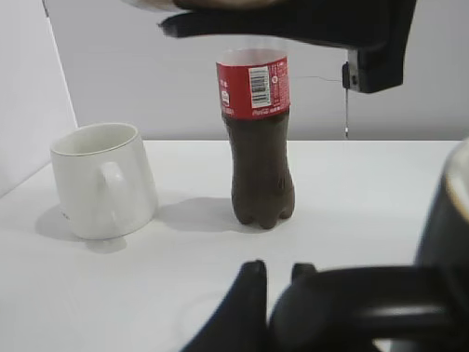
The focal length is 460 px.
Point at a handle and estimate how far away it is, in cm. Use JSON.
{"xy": [119, 187], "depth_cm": 41.0}
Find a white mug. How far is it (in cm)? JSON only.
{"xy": [102, 171], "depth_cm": 40.2}
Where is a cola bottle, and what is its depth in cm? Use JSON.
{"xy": [251, 75], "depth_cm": 37.1}
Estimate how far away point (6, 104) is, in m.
0.547
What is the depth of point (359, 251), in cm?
39.3
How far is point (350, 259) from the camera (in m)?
0.385
